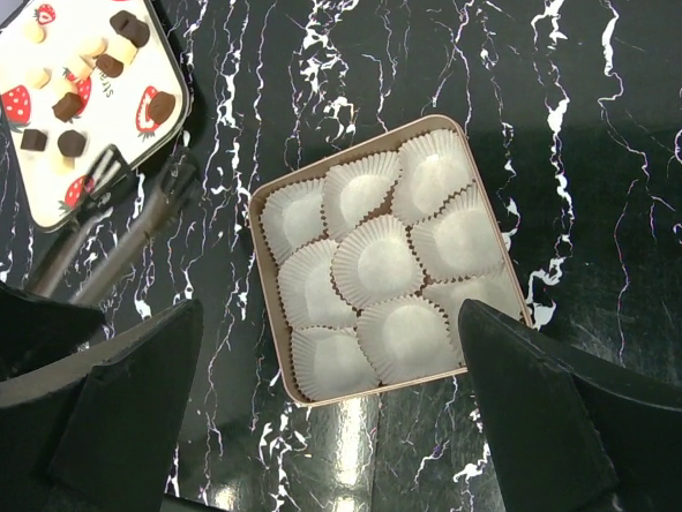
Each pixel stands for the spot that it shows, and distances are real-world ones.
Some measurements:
> what is distance between the spot at x=222, y=272 and the spot at x=572, y=106
No need to be exact.
34 cm
> At what distance from the camera does the spot at x=581, y=178 appear? No need to be exact.
34 cm
> What's the z-distance of the spot at x=470, y=331 from the camera? No need to be exact.
14 cm
